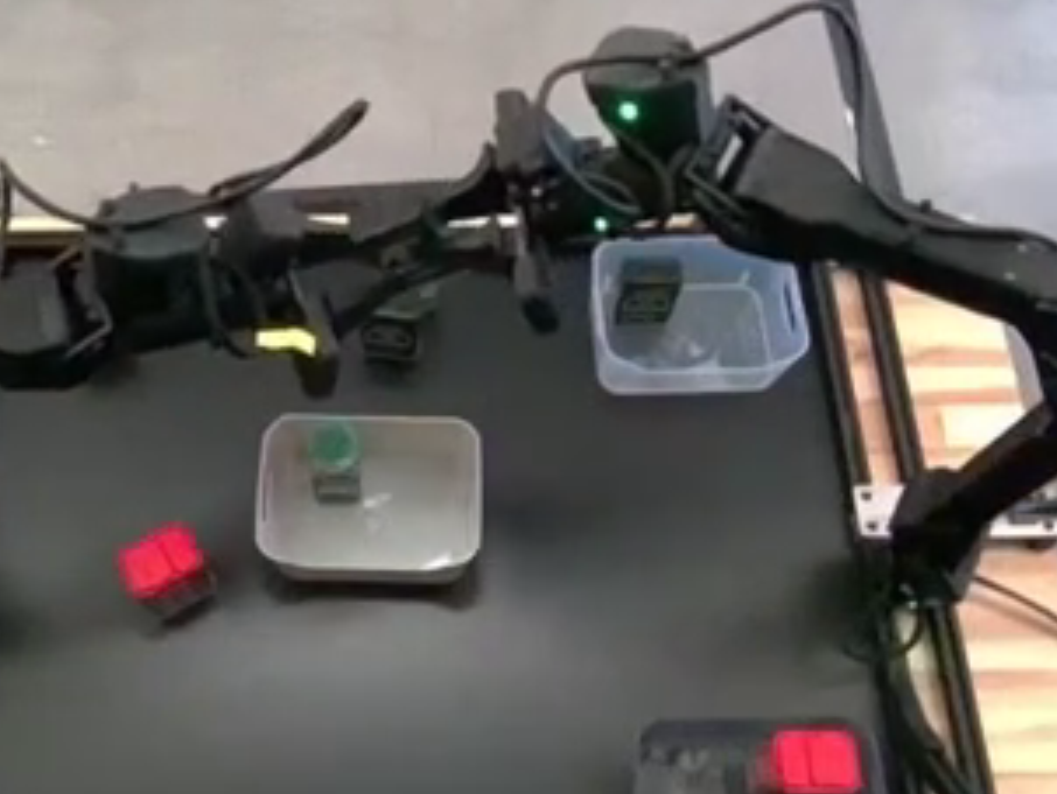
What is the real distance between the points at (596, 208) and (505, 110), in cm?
10.6
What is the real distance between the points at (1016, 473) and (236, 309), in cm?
56.8
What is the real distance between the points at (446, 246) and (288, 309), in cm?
12.2
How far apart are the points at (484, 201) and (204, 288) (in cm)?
21.4
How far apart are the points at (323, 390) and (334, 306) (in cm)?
6.0
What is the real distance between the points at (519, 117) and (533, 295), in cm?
11.7
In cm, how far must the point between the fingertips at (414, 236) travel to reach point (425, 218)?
1.7
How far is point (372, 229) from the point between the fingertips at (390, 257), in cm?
2.6
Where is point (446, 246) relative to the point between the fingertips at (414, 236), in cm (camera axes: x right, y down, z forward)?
2.2, 1.1, -2.6
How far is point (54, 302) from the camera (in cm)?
75.3
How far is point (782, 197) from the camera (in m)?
0.697
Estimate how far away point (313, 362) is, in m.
0.761
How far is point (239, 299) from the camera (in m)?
0.780
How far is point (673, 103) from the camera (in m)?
0.687
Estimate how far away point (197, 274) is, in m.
0.781
